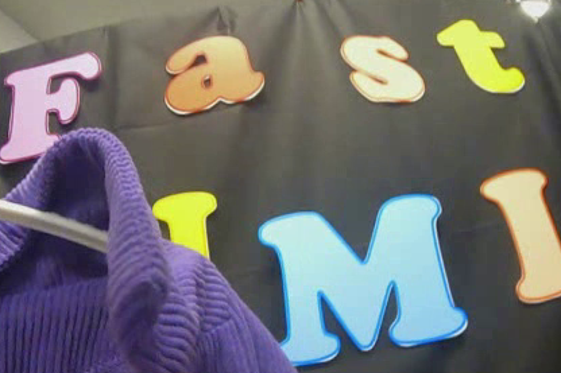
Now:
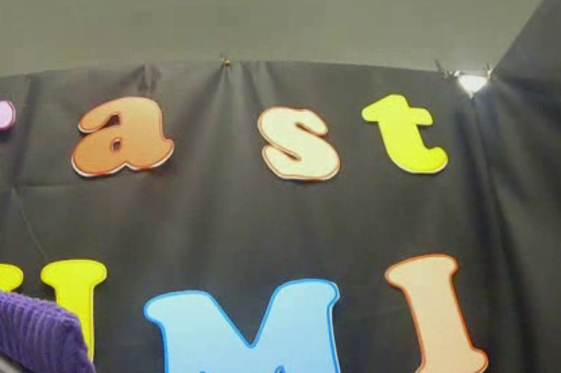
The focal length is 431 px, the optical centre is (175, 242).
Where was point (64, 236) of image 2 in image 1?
[169, 172]
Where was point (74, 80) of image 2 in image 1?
[153, 26]
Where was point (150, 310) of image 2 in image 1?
[264, 234]
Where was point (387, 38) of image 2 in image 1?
out of view
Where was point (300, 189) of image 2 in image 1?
[391, 110]
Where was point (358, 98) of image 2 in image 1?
[431, 25]
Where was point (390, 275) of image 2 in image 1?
[485, 189]
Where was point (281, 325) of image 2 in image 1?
[389, 240]
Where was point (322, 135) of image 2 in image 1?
[404, 59]
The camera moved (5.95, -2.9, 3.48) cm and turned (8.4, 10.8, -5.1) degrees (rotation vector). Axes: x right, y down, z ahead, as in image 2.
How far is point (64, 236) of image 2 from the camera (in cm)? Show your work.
In image 1: (169, 172)
Lens distortion: too large to triangulate
Depth ~ 88.1 cm
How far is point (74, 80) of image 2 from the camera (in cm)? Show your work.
In image 1: (153, 26)
Lens distortion: too large to triangulate
Depth ~ 104.6 cm
